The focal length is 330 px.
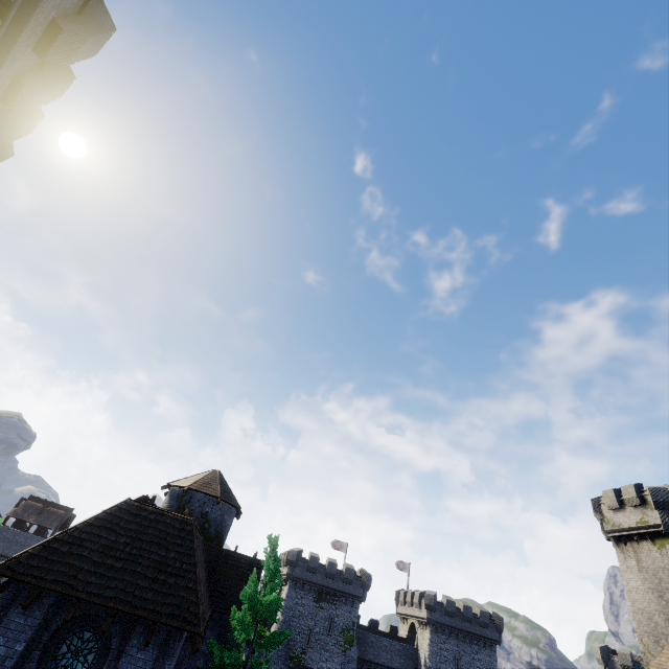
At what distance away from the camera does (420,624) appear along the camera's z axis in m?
46.7

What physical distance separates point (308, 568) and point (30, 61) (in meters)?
52.1

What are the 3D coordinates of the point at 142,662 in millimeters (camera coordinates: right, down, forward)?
(-6160, 10524, 10742)

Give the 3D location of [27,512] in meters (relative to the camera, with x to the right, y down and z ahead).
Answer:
(-39.75, 23.09, 43.34)

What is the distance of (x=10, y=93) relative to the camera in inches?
392

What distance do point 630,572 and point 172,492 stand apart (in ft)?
136

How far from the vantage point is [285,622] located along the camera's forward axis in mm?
41000

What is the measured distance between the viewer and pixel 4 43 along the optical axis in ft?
26.1

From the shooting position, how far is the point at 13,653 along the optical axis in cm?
1016

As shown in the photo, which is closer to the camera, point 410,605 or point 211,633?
point 211,633

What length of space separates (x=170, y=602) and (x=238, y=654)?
171 inches

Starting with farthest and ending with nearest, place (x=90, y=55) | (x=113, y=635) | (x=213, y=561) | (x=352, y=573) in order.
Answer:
(x=352, y=573) → (x=213, y=561) → (x=113, y=635) → (x=90, y=55)

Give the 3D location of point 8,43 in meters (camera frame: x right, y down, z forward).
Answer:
(-7.78, -6.95, 7.99)

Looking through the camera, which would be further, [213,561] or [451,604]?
[451,604]

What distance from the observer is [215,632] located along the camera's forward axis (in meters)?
20.4

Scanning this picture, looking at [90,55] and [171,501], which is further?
[171,501]

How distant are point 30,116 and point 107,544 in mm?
15799

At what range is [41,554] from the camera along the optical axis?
1167 cm

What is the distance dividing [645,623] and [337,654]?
106ft

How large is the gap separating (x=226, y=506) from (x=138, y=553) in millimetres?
13277

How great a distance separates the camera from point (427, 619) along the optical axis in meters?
45.0

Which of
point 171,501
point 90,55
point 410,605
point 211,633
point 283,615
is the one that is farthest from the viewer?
point 410,605

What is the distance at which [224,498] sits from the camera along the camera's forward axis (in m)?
25.1
